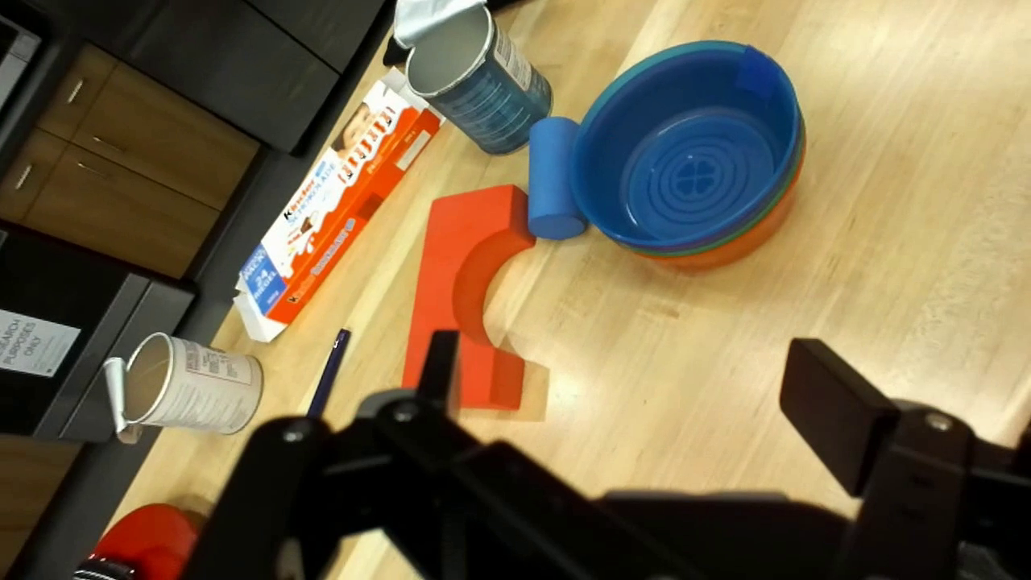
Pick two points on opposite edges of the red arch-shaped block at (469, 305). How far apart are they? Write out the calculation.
Physical span ≈ 15.8 cm
Edge pixels: (460, 404), (480, 189)
Span in pixels = sqrt((480 - 460)^2 + (404 - 189)^2) = 216 px
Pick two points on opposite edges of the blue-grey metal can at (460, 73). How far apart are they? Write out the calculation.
Physical span ≈ 7.2 cm
Edge pixels: (426, 101), (508, 37)
Span in pixels = sqrt((508 - 426)^2 + (101 - 37)^2) = 104 px
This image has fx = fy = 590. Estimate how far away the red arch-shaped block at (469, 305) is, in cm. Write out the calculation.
Depth = focal length * physical span / span in pixels = 590 * 15.8 / 216 = 43.2 cm
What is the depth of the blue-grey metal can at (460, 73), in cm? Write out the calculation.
Depth = focal length * physical span / span in pixels = 590 * 7.2 / 104 = 40.8 cm
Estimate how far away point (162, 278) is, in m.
2.607
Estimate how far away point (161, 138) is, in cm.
238.1
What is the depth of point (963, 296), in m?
0.279
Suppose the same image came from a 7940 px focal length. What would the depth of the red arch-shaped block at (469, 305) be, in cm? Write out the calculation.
Depth = focal length * physical span / span in pixels = 7940 * 15.8 / 216 = 580.8 cm
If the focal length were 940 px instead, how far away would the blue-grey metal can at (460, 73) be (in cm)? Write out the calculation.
Depth = focal length * physical span / span in pixels = 940 * 7.2 / 104 = 65.1 cm
